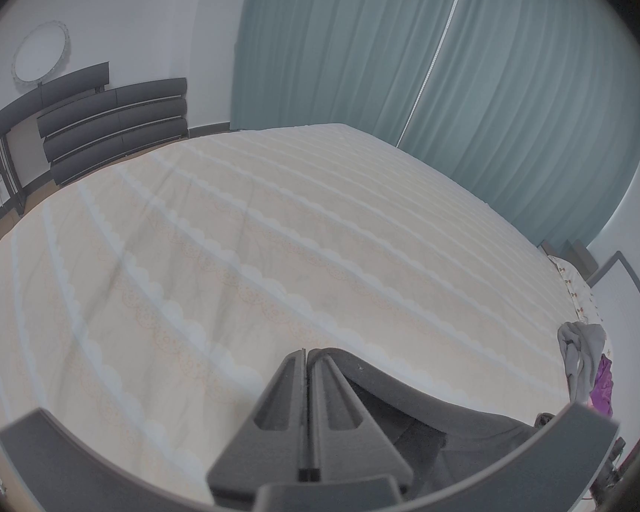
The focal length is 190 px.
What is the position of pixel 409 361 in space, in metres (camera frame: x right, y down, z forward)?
(0.088, 0.102, 0.164)

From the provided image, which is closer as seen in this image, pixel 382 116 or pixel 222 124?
pixel 382 116

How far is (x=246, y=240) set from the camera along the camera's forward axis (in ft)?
0.68

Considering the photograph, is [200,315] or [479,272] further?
[479,272]

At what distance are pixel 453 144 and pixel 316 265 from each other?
4.410 ft

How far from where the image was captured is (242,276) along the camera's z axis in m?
0.18

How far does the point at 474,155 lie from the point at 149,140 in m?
2.38

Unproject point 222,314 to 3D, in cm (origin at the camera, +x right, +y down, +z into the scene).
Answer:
(-8.1, 4.9, 14.7)

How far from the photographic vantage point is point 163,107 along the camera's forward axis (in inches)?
40.26

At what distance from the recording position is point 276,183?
30.7cm

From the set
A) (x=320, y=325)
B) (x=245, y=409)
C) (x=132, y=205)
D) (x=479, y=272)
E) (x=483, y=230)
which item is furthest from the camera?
(x=483, y=230)

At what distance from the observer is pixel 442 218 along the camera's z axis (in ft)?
1.38

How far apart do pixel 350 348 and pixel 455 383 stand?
0.421ft

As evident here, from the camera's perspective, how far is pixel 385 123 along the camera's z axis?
1.10 metres

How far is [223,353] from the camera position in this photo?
0.13m

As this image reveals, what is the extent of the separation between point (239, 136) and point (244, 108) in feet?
5.25

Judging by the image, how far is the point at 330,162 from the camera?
0.45 metres

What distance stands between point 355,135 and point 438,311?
865mm

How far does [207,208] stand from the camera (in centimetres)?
22.4

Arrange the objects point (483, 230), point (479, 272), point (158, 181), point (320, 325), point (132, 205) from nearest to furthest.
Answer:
point (320, 325)
point (132, 205)
point (158, 181)
point (479, 272)
point (483, 230)

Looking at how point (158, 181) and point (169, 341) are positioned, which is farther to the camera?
point (158, 181)

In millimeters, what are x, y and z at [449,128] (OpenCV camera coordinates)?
(809, -779, 933)

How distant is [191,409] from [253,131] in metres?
0.64
